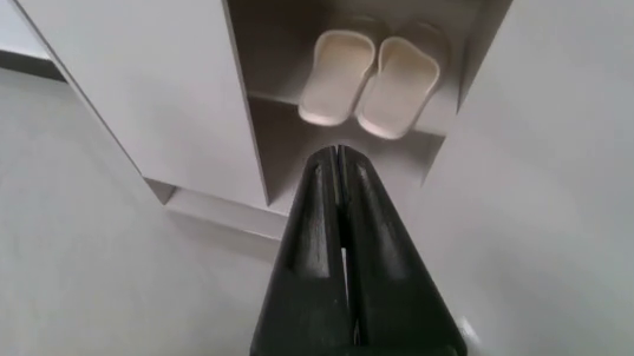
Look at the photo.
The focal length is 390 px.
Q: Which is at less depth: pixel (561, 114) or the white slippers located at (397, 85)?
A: pixel (561, 114)
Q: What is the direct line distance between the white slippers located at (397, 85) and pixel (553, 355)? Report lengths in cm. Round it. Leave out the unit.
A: 39
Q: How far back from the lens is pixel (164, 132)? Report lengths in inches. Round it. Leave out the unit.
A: 24
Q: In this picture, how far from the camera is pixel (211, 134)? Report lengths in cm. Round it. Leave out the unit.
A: 57
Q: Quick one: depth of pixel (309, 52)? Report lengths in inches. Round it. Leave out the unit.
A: 24
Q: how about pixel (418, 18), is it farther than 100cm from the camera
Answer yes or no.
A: No.
